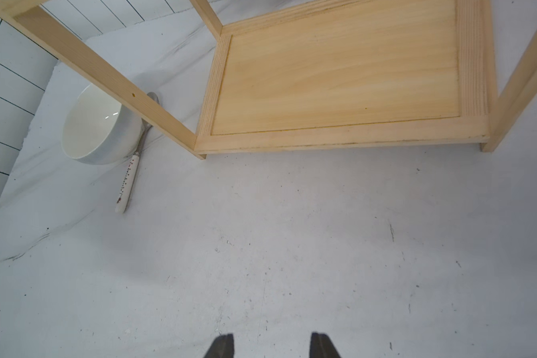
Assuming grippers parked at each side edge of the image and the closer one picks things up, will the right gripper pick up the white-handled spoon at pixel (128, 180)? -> No.
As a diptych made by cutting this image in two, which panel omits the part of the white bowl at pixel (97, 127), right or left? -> Right.
